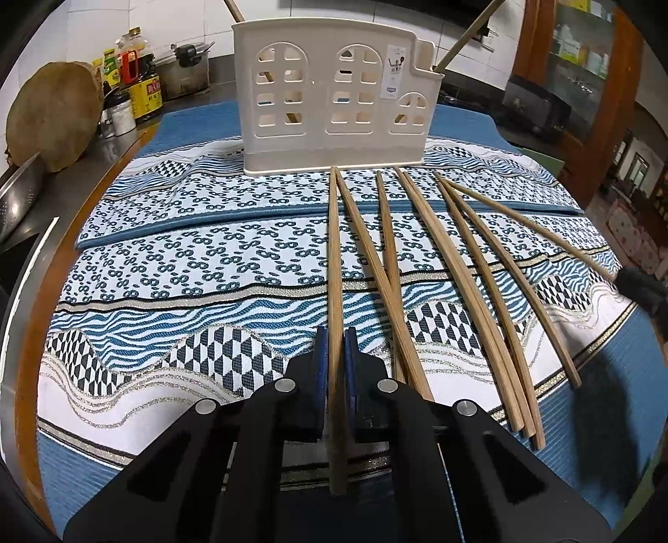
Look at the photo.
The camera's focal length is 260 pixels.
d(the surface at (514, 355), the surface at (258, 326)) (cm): 15.2
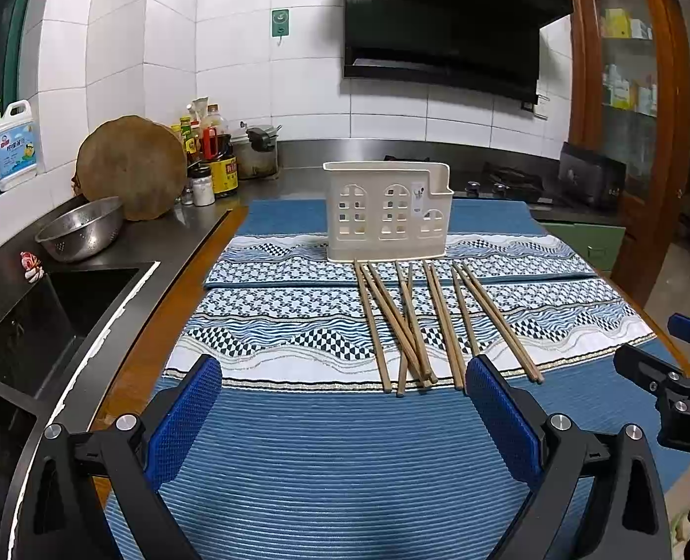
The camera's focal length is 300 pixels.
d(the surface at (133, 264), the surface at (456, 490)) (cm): 62.3
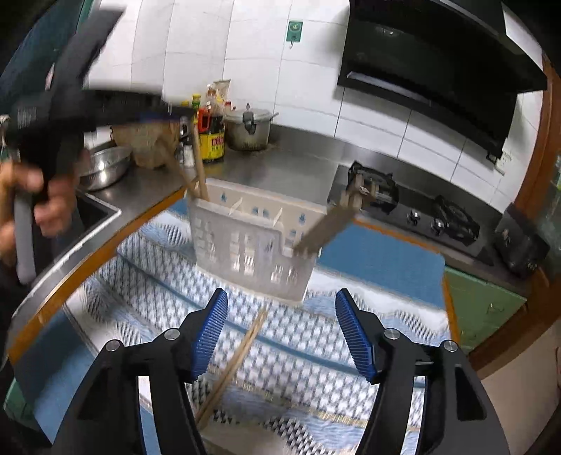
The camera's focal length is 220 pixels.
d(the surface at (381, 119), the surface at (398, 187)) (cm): 33.1
